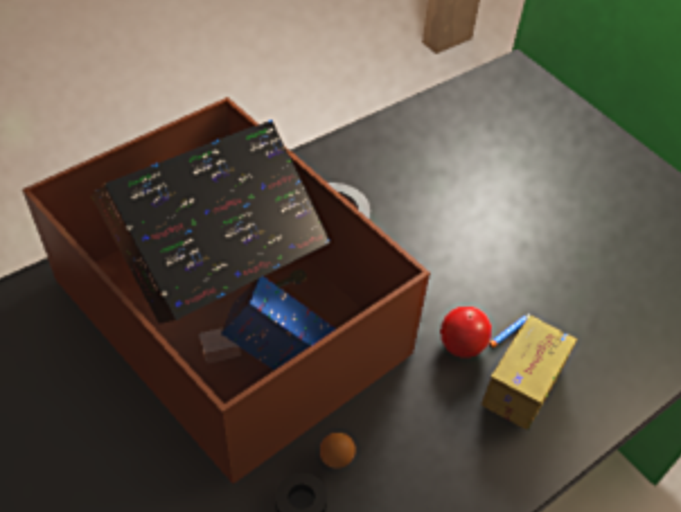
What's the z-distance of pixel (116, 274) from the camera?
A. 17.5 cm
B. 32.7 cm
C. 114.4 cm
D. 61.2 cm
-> C. 114.4 cm
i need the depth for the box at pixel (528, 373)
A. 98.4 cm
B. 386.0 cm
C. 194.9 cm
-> A. 98.4 cm
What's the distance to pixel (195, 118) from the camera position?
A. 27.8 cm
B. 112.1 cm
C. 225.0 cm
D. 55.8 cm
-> B. 112.1 cm
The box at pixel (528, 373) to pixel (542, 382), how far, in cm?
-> 2.0 cm
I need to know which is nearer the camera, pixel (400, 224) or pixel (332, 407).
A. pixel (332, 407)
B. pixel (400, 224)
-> A. pixel (332, 407)
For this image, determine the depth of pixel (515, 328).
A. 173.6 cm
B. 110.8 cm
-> B. 110.8 cm
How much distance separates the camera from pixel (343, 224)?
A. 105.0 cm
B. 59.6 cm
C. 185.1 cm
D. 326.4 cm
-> A. 105.0 cm
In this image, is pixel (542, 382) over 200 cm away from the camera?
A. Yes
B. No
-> B. No
